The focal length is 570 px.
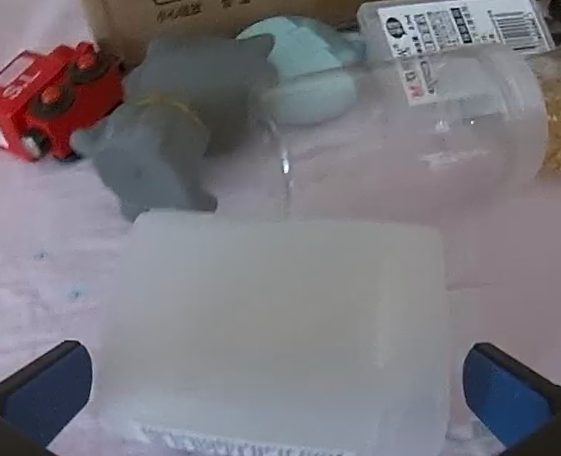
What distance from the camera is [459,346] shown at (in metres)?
0.169

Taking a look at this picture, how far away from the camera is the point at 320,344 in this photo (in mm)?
131

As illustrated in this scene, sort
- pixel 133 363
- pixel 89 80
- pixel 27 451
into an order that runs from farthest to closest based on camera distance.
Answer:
1. pixel 89 80
2. pixel 133 363
3. pixel 27 451

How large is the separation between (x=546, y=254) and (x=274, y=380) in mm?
114

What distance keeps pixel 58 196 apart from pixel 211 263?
0.095m

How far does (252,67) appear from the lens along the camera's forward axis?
18.8cm

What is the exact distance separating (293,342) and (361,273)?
25mm

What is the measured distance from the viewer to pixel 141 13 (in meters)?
0.220

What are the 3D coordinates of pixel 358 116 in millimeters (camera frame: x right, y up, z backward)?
(22, 32, -160)

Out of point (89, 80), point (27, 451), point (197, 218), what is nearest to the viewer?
point (27, 451)

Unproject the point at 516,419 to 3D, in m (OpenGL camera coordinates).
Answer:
(0.049, -0.040, -0.107)

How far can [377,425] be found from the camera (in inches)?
4.96

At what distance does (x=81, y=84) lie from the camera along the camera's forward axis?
20.5 cm

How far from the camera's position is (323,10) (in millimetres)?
244

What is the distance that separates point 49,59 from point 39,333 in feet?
0.367

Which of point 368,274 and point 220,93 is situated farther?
point 220,93

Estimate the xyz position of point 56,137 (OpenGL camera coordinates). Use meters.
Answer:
(-0.083, 0.033, -0.199)

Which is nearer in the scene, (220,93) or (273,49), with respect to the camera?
(220,93)

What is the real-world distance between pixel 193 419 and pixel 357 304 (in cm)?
4.7

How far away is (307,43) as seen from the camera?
0.722ft

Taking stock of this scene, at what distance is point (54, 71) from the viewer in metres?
0.208

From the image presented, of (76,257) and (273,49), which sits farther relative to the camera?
(273,49)

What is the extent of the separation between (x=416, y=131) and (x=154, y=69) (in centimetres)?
9.2
